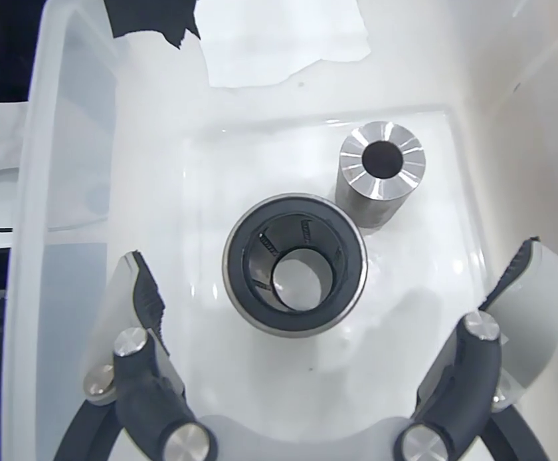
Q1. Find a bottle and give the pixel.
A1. I'd need a view that shows the bottle, and this one doesn't.

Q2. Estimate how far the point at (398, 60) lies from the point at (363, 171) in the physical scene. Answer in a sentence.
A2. I'd say 68 mm.

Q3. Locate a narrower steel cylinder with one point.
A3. (372, 205)

